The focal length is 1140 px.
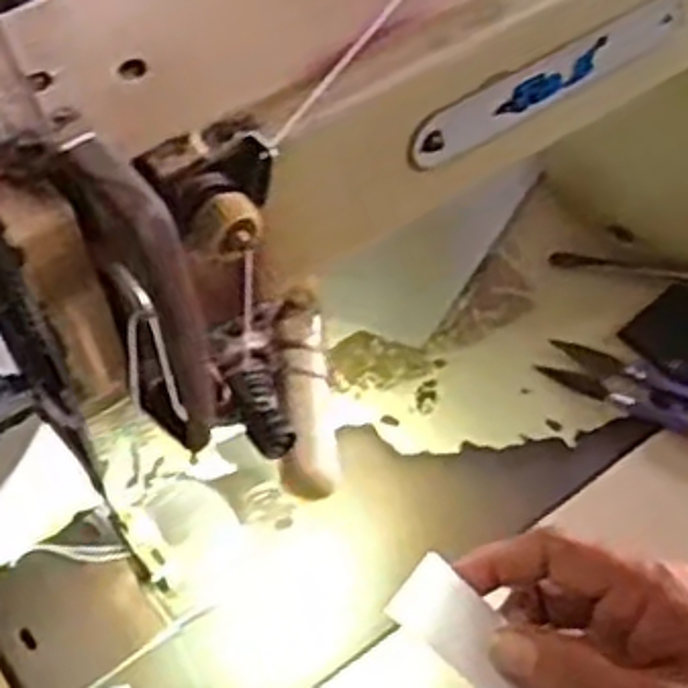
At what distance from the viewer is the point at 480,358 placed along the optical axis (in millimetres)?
506

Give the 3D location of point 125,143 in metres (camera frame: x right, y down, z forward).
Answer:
(-0.051, -0.048, 0.280)

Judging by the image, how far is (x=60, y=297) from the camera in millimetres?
282

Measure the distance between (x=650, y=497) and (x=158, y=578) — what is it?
7.83 inches

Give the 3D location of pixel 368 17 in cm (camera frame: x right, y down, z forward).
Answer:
(0.7, -8.5, 30.1)

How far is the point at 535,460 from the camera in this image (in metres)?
0.48

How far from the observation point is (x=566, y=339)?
1.670 feet

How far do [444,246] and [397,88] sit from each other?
23.7 centimetres

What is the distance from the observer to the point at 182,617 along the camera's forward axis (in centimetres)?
43.9

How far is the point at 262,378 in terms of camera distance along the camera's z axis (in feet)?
1.13

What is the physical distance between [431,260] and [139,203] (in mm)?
304

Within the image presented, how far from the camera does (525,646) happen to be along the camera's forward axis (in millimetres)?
370

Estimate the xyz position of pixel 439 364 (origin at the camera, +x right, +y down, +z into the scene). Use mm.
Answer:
(43, 9, 503)

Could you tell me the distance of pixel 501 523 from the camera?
1.508 ft

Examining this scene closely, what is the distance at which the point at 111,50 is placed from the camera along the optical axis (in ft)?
0.98

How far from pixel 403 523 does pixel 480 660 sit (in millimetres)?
93
